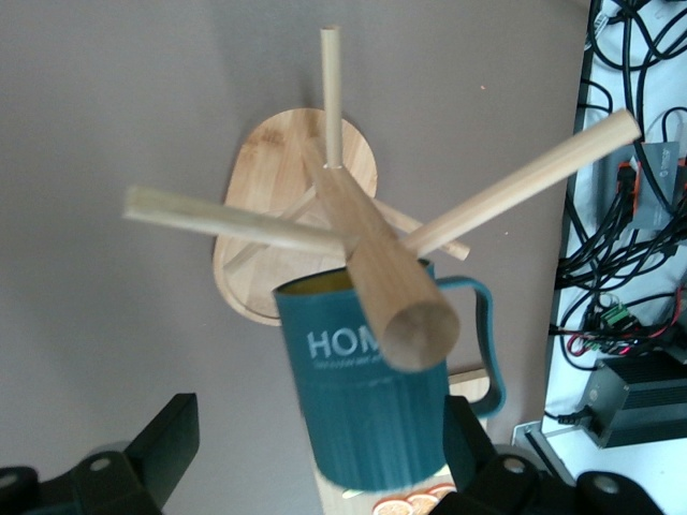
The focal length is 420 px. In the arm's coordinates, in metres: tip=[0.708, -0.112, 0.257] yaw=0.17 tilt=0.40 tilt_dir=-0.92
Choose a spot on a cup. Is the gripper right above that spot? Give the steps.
Cup: at (370, 407)
Spot straight below the gripper: (313, 381)
Error right in the picture ≈ 0.023 m
Error up in the picture ≈ -0.008 m
Picture right, in the arm's axes = (cos(yaw), sin(yaw)) = (cos(0.17), sin(0.17)) = (0.986, 0.169)
Picture up, in the arm's axes = (-sin(yaw), cos(yaw)) = (-0.169, 0.986)
Move = error right * picture right + error up * picture up = 0.023 * (0.986, 0.169) + (-0.008) * (-0.169, 0.986) = (0.024, -0.004) m
New position = tip + move = (0.708, -0.112) + (0.024, -0.004) = (0.732, -0.116) m
Distance to move = sqrt(0.024^2 + (-0.004)^2) = 0.024 m
Lined up (within 0.02 m)? 0.024 >= 0.02, so no
